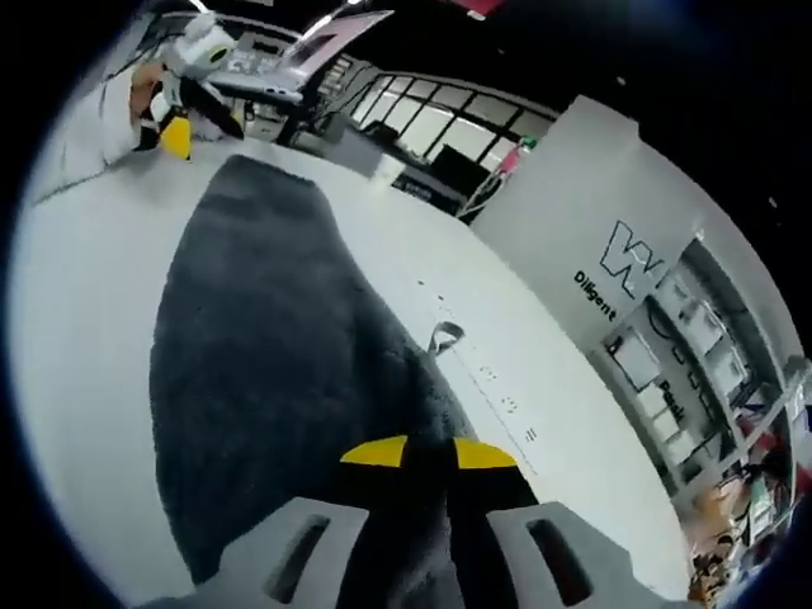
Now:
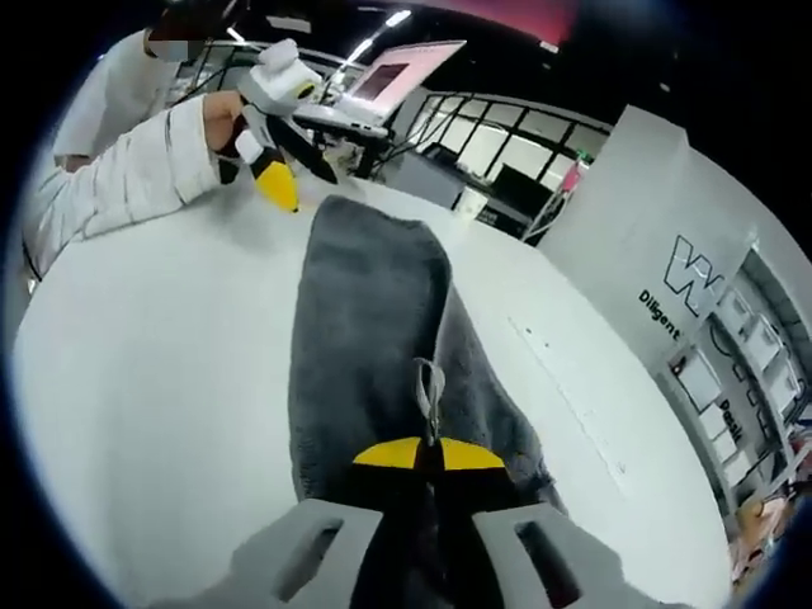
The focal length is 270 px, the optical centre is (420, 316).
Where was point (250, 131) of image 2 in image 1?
[163, 93]
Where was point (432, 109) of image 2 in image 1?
[380, 89]
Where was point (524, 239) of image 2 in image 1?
[458, 216]
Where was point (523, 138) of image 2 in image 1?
[468, 121]
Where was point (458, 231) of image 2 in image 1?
[370, 196]
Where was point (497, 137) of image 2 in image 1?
[442, 119]
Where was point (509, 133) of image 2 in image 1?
[454, 116]
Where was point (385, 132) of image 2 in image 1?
[299, 97]
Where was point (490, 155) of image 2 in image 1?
[432, 136]
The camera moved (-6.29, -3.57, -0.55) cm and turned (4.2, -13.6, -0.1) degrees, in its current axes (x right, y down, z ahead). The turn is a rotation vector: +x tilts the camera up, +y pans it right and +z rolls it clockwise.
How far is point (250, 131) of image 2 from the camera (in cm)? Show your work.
In image 1: (163, 93)
Lens distortion: too large to triangulate
Estimated depth ≈ 16.1 cm
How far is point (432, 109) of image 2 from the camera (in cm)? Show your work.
In image 1: (380, 89)
Lens distortion: too large to triangulate
Estimated depth ≈ 506.8 cm
